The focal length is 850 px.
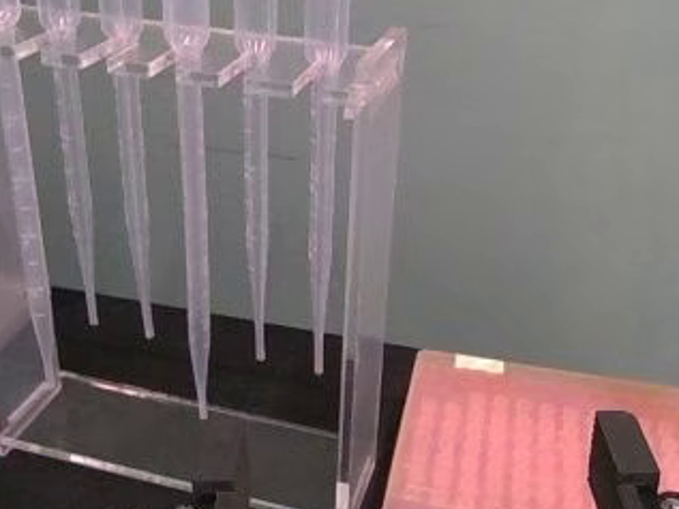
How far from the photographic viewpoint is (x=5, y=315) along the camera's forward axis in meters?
0.339

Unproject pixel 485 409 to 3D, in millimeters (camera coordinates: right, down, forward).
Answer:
(54, 57, 316)

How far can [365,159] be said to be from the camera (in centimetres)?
25.9

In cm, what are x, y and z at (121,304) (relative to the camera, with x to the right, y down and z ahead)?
(-11.8, 2.7, 46.4)

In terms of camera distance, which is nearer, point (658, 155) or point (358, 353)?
point (358, 353)

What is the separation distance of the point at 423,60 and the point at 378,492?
0.397 meters

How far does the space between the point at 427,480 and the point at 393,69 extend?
0.136 metres

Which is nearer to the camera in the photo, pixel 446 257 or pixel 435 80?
pixel 435 80

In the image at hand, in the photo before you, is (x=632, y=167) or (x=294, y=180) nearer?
(x=632, y=167)

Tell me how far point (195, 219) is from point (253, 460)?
0.373 feet

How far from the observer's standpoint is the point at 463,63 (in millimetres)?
647

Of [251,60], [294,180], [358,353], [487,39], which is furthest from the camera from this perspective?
[294,180]

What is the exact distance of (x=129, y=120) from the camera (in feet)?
0.933

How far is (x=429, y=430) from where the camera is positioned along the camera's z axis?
0.307 metres

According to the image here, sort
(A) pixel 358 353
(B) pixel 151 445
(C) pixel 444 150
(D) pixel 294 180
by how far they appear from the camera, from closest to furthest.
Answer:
(A) pixel 358 353, (B) pixel 151 445, (C) pixel 444 150, (D) pixel 294 180

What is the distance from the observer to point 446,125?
0.679 meters

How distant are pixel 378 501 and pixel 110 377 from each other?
0.145 m

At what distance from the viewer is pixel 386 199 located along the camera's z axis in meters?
0.292

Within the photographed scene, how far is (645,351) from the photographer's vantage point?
0.745 metres

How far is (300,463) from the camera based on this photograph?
1.174ft

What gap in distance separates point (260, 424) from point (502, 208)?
1.277 feet

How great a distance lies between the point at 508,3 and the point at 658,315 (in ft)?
0.991

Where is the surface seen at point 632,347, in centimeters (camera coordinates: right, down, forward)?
(25.8, 8.1, 74.5)
